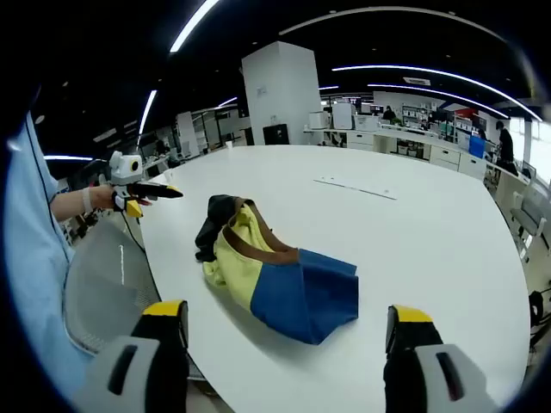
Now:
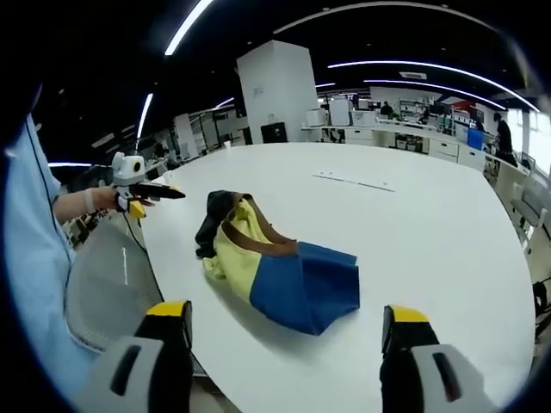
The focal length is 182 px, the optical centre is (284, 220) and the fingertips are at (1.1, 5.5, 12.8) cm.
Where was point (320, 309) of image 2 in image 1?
[320, 319]
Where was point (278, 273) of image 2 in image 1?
[279, 281]
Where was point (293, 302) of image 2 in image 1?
[294, 311]
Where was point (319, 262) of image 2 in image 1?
[320, 271]
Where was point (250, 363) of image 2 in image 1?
[249, 370]
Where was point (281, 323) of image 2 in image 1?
[282, 333]
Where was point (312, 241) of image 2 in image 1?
[313, 249]
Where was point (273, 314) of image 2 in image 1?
[273, 323]
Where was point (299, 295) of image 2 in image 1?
[299, 304]
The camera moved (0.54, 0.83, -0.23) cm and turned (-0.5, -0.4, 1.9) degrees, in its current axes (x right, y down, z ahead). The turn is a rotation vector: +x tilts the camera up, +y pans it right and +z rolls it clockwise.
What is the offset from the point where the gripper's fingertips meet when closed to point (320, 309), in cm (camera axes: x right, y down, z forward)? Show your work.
Same point in image 1: (320, 319)
Lens distortion: too large to triangulate
Depth ~ 18.3 cm
Right of the camera ~ 4.0 cm
Down from the camera ~ 9.9 cm
From the fingertips = (right, down, depth) - fingertips = (4.0, 9.9, 18.3) - (1.1, 5.5, 12.8) = (2.9, 4.4, 5.5) cm
Is that point where the fingertips would close? no
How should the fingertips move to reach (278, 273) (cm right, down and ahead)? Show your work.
Same point in image 1: (279, 281)
Lens distortion: small
Corrected for the turn = (279, 281) rotated by (0.5, 0.4, -1.9) degrees = (282, 279)
Parallax in y = 279 - 273 = 6 px, too small to triangulate
Depth ~ 19.9 cm
Right of the camera ~ -0.7 cm
Down from the camera ~ 6.0 cm
From the fingertips = (right, down, depth) - fingertips = (-0.7, 6.0, 19.9) - (1.1, 5.5, 12.8) = (-1.8, 0.5, 7.1) cm
Is that point where the fingertips would close? no
